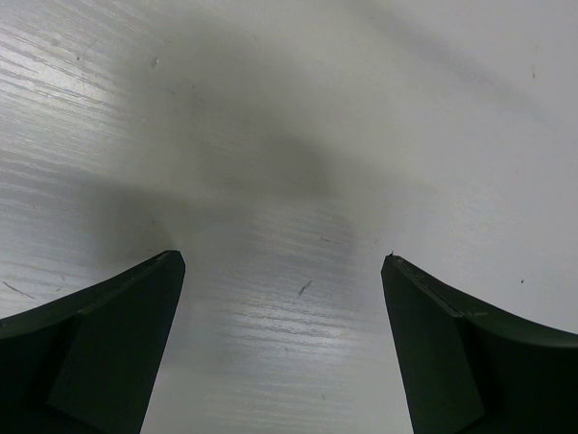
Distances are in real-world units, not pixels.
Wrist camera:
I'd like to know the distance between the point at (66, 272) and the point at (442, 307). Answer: approx. 134 mm
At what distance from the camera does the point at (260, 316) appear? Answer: approx. 178 mm
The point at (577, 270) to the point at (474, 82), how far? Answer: approx. 162 mm
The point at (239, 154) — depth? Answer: approx. 154 mm
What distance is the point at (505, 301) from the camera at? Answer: approx. 233 mm
